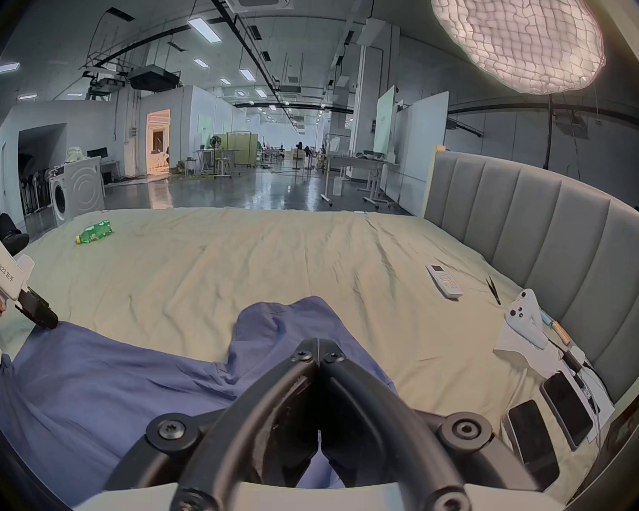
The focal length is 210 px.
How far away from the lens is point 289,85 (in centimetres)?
572.0

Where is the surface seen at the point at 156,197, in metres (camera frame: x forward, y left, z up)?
(3.122, 3.018, 1.041)

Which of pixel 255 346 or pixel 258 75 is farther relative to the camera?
pixel 258 75

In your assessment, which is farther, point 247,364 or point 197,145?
point 197,145

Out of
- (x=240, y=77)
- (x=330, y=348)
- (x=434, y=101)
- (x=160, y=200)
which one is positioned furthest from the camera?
(x=240, y=77)

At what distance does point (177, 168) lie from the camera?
17.569 feet

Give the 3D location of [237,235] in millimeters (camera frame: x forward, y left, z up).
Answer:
(616, 247, 60)

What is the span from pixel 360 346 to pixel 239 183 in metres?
4.676

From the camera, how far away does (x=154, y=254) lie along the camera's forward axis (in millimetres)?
458

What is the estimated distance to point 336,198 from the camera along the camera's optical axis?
3.484 metres

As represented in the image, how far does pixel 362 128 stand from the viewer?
4.925 meters

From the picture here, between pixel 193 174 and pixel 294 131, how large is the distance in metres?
3.364

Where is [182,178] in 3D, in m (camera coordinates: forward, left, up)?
(4.749, 3.682, 2.034)

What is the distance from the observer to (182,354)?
240mm

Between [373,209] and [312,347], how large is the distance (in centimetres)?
321.6

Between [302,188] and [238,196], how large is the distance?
132.0cm

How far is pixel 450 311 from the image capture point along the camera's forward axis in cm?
37.5

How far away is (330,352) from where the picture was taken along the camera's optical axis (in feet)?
0.298

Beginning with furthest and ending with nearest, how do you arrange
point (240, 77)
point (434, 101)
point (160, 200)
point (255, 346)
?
point (240, 77), point (160, 200), point (434, 101), point (255, 346)

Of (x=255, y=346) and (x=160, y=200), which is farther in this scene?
(x=160, y=200)

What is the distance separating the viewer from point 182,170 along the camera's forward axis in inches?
210.19

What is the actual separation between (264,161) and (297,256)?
6.458 meters

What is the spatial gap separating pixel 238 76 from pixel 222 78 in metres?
0.548
